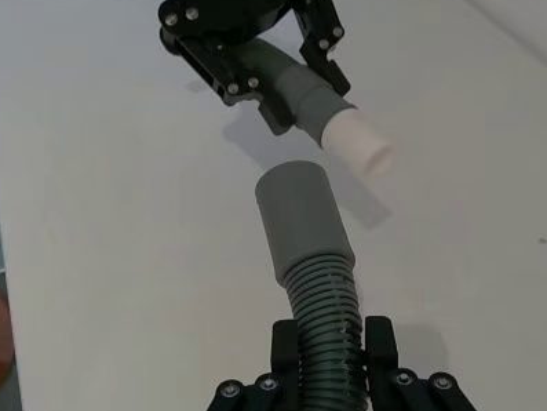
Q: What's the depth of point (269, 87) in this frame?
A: 25.7 centimetres
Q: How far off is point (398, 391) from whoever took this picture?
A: 14.1 centimetres
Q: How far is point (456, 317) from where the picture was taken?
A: 30.3 centimetres
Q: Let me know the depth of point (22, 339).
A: 28.5 centimetres
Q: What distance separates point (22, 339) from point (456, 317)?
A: 23.5 centimetres
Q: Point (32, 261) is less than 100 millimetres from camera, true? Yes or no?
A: no
